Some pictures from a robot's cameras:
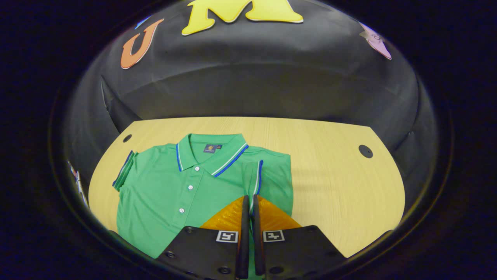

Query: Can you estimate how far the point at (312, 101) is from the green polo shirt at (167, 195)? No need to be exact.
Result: Approximately 18 in.
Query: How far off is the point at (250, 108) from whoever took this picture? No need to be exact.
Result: I'd estimate 15 in.
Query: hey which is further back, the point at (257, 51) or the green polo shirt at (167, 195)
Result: The point at (257, 51), it's more distant.
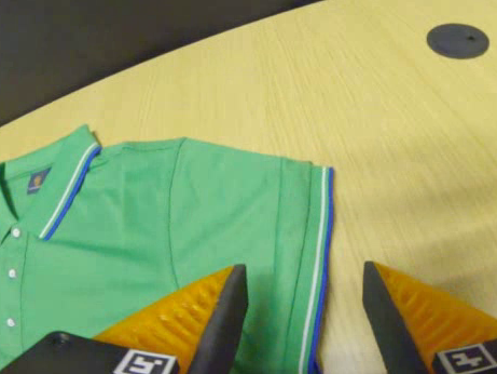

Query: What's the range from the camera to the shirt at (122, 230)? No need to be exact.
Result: 9 in from the camera.
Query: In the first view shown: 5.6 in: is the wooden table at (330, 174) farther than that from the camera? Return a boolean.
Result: True
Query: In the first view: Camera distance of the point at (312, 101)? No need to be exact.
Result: The camera is 13 in from the point at (312, 101).
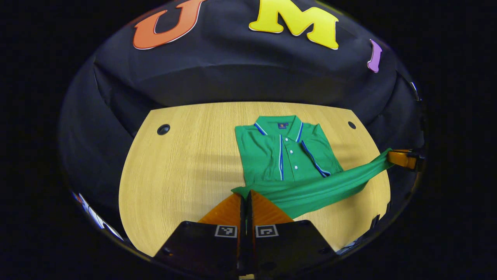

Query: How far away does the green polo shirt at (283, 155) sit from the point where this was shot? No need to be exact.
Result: Maybe 13 in.
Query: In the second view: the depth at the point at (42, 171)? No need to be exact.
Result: Looks like 13 in.
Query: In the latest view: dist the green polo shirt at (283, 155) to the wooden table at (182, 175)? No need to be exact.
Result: Roughly 11 in.
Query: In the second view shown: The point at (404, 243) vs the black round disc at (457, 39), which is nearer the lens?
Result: The closer one is the point at (404, 243).
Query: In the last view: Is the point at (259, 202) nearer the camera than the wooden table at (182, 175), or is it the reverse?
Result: The point at (259, 202), it seems.
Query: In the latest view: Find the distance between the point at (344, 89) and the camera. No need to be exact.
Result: The point at (344, 89) sits about 14 in away.
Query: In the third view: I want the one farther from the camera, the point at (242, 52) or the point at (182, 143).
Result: It's the point at (182, 143).
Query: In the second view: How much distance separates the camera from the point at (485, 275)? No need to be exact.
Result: I'd say 5 in.
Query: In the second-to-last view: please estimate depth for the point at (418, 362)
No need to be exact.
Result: The depth is 3 in.
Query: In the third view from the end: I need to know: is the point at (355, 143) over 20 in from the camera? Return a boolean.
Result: False
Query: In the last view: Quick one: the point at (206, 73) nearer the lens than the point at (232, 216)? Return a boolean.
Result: False
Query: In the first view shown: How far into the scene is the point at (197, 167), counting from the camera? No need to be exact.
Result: About 9 in.
